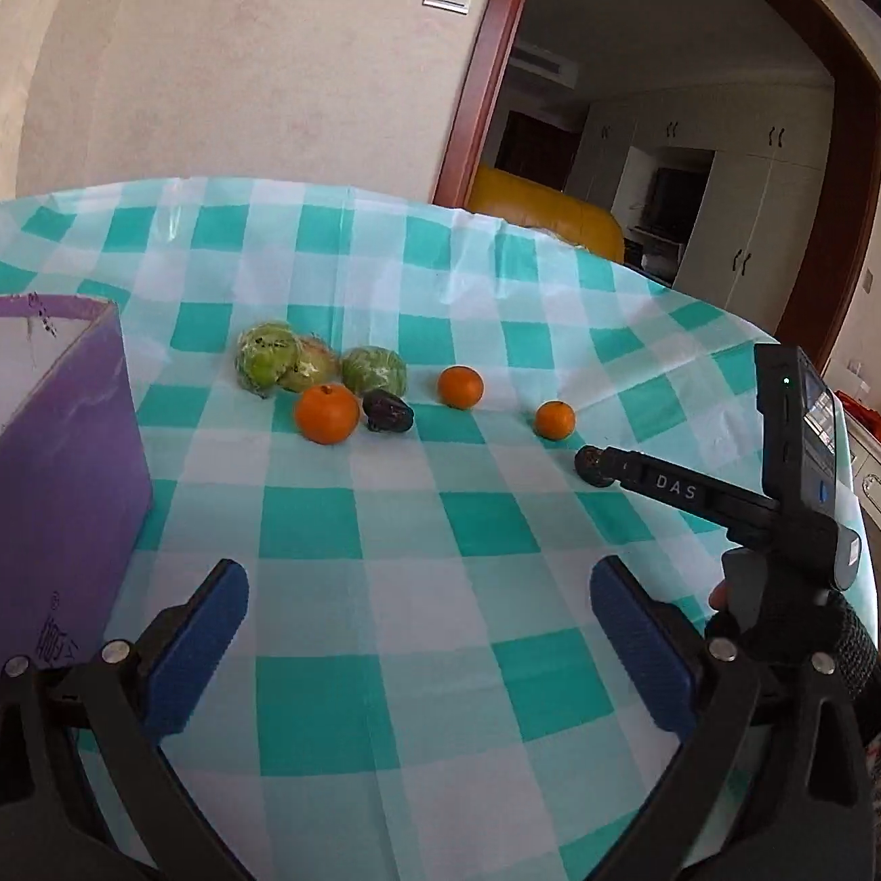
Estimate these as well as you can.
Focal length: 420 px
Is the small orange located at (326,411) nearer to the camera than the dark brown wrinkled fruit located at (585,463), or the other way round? That's the small orange.
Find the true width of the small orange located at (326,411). 4.7 cm wide.
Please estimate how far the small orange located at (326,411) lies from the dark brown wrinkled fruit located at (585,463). roughly 21.1 cm
